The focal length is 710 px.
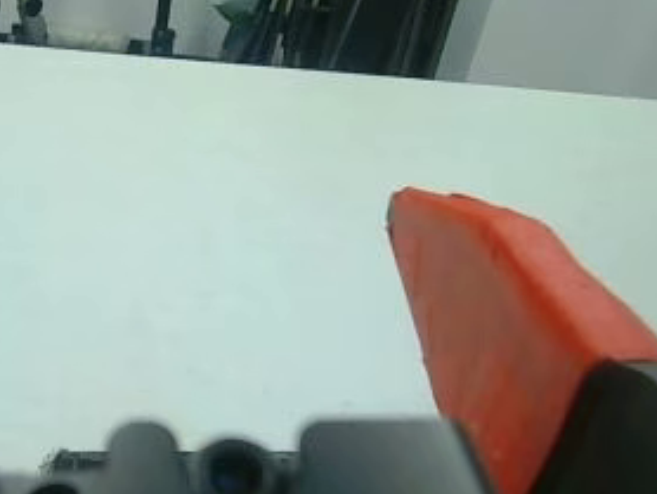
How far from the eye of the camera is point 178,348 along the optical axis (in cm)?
27.9

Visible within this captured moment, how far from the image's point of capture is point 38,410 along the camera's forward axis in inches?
8.85

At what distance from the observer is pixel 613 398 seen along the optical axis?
0.086 metres

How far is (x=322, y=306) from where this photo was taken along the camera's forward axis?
33.7 centimetres

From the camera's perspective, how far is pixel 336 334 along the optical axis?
1.037ft

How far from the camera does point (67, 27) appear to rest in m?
2.982
